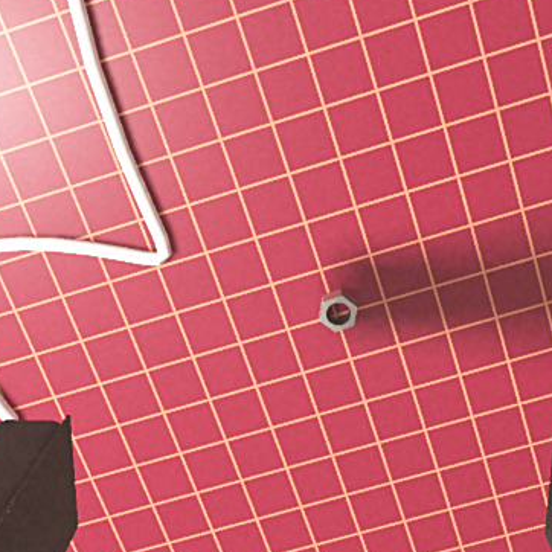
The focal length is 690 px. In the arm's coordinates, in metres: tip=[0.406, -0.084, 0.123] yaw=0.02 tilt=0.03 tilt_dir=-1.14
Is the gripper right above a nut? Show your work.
Nut: pixel (343, 320)
Spot straight below the gripper: (310, 290)
Offset right in the image ~ 0.010 m
Offset up in the image ~ -0.008 m
Image right, in the arm's axes = (cos(yaw), sin(yaw)) = (cos(0.02), sin(0.02)) = (1.000, 0.020)
Image up, in the arm's axes = (-sin(yaw), cos(yaw)) = (-0.020, 1.000)
Move = offset right * image right + offset up * image up = 0.010 * (1.000, 0.020) + (-0.008) * (-0.020, 1.000) = (0.010, -0.008) m
Target = tip + move = (0.406, -0.084) + (0.010, -0.008) = (0.416, -0.092) m
Length of the move = sqrt(0.010**2 + (-0.008)**2) = 0.013 m
Lined up (within 0.02 m)? 0.013 < 0.02, so yes
